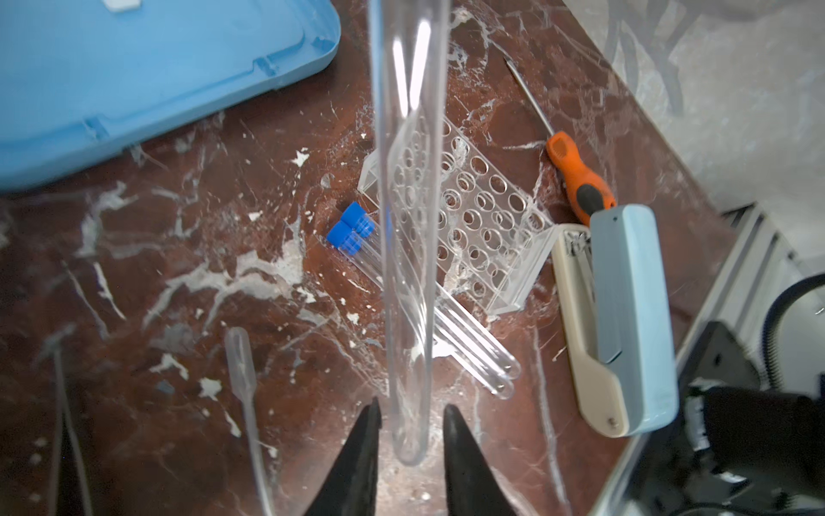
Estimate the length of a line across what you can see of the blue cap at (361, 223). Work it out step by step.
Physical span ≈ 2.2 cm
Opposite edges: (346, 208), (371, 232)
Span in pixels = √((371 − 346)² + (232 − 208)²) = 35 px
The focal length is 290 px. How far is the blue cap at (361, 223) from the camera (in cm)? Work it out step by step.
Depth = focal length × physical span ÷ span in pixels = 290 × 2.2 ÷ 35 = 18.2 cm
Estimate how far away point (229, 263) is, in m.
0.174
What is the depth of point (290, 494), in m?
0.154
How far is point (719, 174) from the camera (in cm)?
40.4
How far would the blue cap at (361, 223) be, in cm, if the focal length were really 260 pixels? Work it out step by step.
Depth = focal length × physical span ÷ span in pixels = 260 × 2.2 ÷ 35 = 16.3 cm
